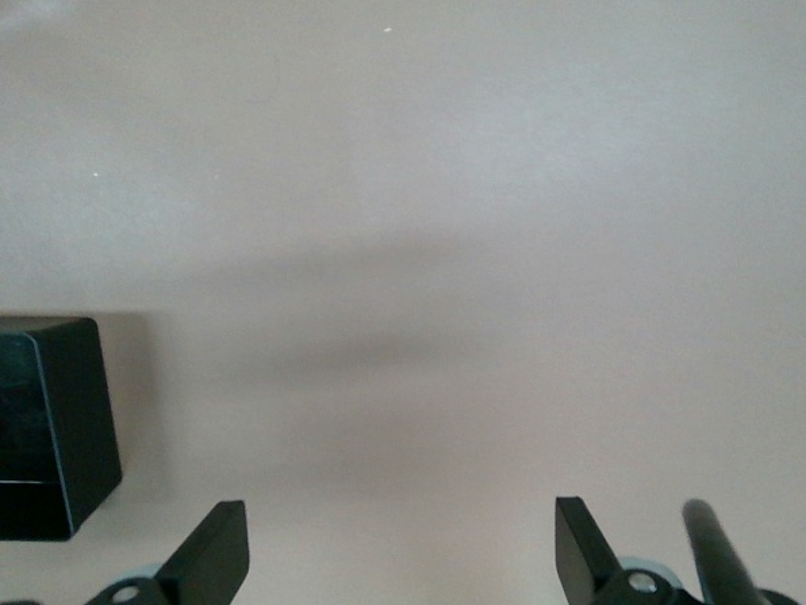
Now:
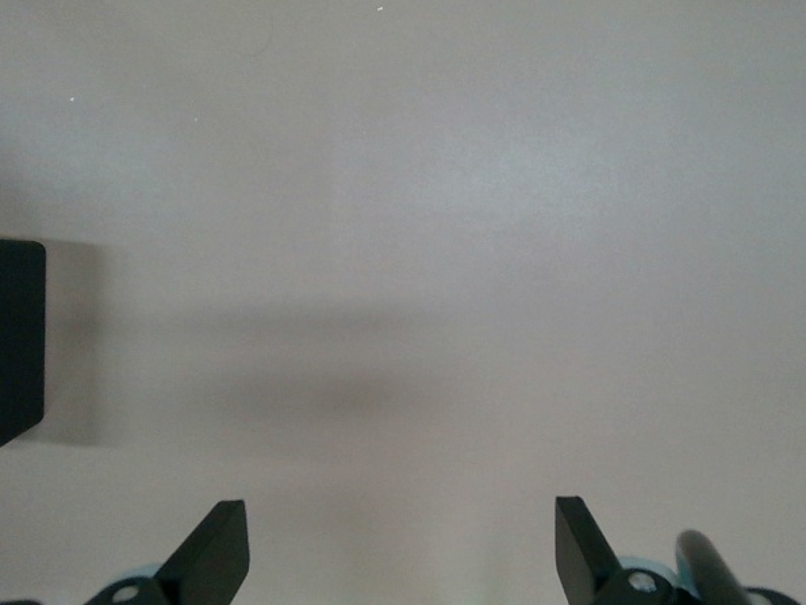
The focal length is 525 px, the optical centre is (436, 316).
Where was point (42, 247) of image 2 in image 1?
[93, 321]
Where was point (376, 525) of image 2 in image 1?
[450, 552]
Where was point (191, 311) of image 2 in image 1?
[242, 367]
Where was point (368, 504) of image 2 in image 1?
[440, 532]
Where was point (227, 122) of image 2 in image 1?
[248, 175]
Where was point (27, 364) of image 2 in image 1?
[99, 437]
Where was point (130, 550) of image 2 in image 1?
hidden
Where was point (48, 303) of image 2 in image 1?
[107, 374]
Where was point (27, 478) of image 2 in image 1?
[118, 534]
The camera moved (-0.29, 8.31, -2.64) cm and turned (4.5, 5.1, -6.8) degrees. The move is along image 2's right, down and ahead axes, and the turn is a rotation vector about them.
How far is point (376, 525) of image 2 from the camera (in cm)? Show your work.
Match in image 1: (450, 552)
Lens distortion: small
With the camera's turn undone = (450, 552) rotated by (-4.5, -5.1, 6.8) degrees = (371, 602)
Disparity in y = 602 - 525 = 77 px
Pixels from centre = 602 - 316 = 286 px
Depth = (focal length * move down - pixels from centre * move ahead) / disparity = (525 * 8.31 - 286 * (-2.64)) / 77 = (4362.75 - (-755.04)) / 77 = 5117.79 / 77 = 66.5 cm
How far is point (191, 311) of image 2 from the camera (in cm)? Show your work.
Match in image 1: (242, 367)
Lens distortion: small
With the camera's turn undone = (242, 367) rotated by (-4.5, -5.1, 6.8) degrees = (177, 384)
Disparity in y = 384 - 311 = 73 px
Pixels from centre = 384 - 316 = 68 px
Depth = (focal length * move down - pixels from centre * move ahead) / disparity = (525 * 8.31 - 68 * (-2.64)) / 73 = (4362.75 - (-179.52)) / 73 = 4542.27 / 73 = 62.2 cm
